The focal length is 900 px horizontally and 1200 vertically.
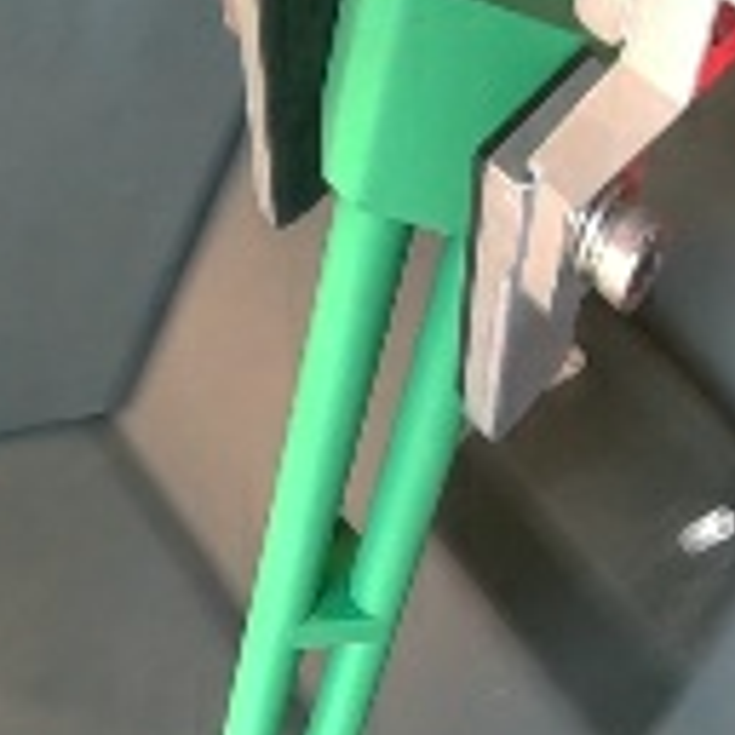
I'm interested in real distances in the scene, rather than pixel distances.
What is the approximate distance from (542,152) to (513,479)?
0.963 ft

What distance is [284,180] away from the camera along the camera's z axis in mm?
146

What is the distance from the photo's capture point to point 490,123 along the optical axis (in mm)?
120

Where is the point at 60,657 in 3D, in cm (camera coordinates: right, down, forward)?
(-16.0, 11.3, 45.7)

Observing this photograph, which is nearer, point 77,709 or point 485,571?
point 485,571

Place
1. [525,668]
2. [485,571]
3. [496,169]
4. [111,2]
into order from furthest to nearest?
[111,2] → [525,668] → [485,571] → [496,169]

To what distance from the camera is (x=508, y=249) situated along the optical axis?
10.7 cm

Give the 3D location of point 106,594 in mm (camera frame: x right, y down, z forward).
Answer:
(-139, 91, 472)

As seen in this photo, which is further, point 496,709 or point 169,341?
point 169,341

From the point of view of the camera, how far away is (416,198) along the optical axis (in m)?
0.125

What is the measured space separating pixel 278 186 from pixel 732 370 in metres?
0.255

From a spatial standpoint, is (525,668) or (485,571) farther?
(525,668)

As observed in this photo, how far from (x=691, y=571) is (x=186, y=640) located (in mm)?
253

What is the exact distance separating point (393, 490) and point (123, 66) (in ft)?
1.077

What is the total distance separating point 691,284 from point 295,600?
24.2 centimetres

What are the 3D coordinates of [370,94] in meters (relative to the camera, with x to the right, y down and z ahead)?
(0.000, -0.027, 0.119)

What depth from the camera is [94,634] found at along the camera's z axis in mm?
463

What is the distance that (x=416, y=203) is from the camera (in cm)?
12.6

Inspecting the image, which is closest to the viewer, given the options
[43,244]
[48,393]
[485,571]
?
[485,571]

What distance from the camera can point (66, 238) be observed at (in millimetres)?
467

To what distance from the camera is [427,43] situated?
0.115 metres

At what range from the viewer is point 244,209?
0.462m
